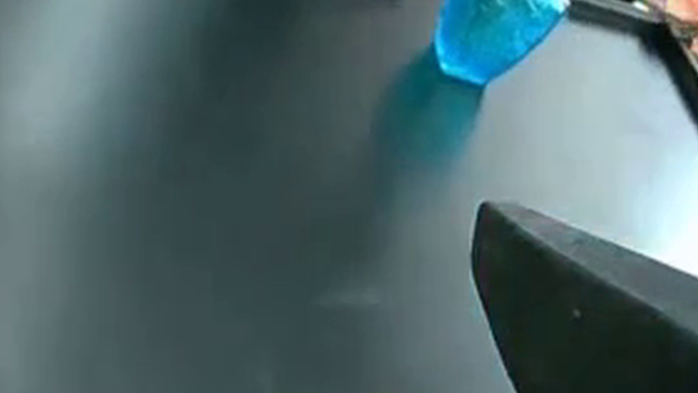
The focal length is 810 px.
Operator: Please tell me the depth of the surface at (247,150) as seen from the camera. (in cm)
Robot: around 50.5 cm
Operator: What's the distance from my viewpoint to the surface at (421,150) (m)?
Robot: around 0.579 m
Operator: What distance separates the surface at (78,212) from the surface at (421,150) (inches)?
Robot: around 10.0 in
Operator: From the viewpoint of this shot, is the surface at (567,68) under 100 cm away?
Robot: yes
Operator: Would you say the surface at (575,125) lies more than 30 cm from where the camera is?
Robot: yes
